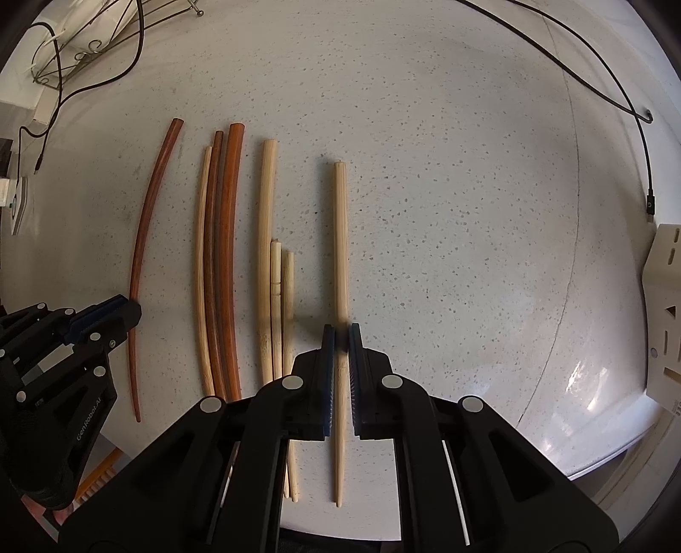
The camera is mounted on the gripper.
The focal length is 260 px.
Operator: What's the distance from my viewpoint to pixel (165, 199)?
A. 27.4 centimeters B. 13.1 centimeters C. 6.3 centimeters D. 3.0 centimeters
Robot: B
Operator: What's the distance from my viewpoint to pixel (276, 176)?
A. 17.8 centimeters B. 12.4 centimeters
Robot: B
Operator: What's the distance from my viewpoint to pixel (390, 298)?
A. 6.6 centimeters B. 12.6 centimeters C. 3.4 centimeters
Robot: B
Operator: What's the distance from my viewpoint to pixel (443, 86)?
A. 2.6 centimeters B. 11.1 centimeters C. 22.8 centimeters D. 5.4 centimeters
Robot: B
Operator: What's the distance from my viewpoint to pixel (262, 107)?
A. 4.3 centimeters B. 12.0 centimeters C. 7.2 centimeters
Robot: B
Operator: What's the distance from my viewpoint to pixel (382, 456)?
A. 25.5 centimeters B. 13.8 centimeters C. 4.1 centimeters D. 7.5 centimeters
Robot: B
